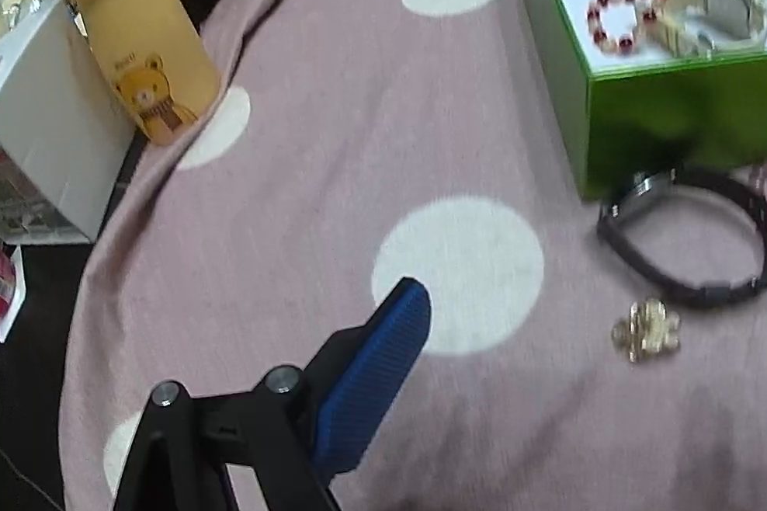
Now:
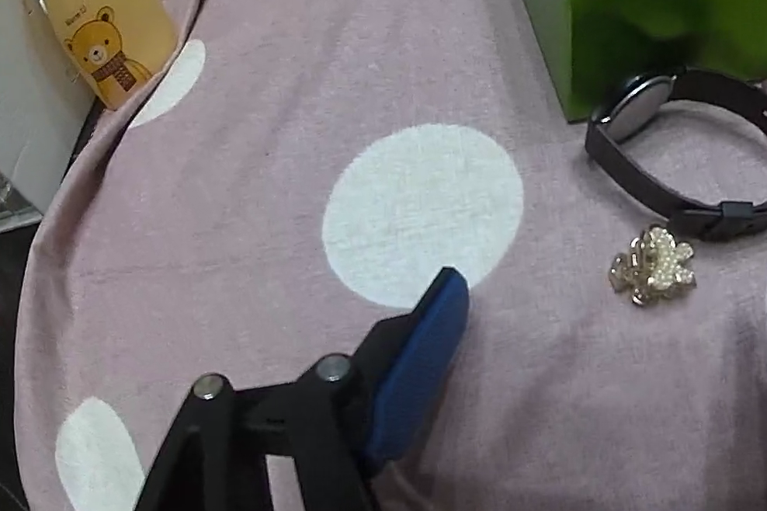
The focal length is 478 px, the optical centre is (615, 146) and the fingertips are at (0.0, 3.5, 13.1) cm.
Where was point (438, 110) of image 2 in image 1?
[470, 184]
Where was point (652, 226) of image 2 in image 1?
[648, 297]
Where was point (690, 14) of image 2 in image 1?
[694, 111]
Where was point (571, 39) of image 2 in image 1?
[589, 142]
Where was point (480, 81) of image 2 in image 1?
[507, 159]
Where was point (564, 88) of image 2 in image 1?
[580, 173]
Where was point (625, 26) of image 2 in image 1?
[635, 129]
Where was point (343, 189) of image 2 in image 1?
[388, 252]
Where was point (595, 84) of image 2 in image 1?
[606, 169]
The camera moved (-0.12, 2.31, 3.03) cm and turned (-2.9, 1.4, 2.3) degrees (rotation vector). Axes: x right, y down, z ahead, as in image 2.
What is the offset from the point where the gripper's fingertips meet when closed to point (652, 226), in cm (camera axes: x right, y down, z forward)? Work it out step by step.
Match in image 1: (648, 297)
Lens distortion: too large to triangulate
Estimated depth ≈ 13.6 cm
Right of the camera = (x - centre x) · depth / focal length = (652 - 615) · 13.6 / 478 = 1.1 cm
Down from the camera = (y - centre y) · depth / focal length = (226 - 146) · 13.6 / 478 = 2.3 cm
Offset = (right, down, depth) - fingertips = (1.1, 2.3, 13.6) - (0.0, 3.5, 13.1) = (1.1, -1.2, 0.5) cm
Between the fingers? maybe
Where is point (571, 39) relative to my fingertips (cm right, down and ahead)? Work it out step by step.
Match in image 1: (589, 142)
Lens distortion: small
Without the rotation = (589, 142) rotated by (2.9, -1.4, -2.3) degrees = (577, 119)
Shift in y = 119 - 39 = 80 px
Pixels from centre = 119 - 146 = -27 px
Depth = (focal length · move down - pixels from centre · move ahead) / shift = (478 · 2.31 - (-27) · 3.03) / 80 = (1104.18 - (-81.81)) / 80 = 1185.99 / 80 = 14.8 cm
Right of the camera = (x - centre x) · depth / focal length = (571 - 615) · 14.8 / 478 = -1.4 cm
Down from the camera = (y - centre y) · depth / focal length = (39 - 146) · 14.8 / 478 = -3.3 cm
Offset = (right, down, depth) - fingertips = (-1.4, -3.3, 14.8) - (0.0, 3.5, 13.1) = (-1.4, -6.8, 1.7) cm
Between the fingers? no
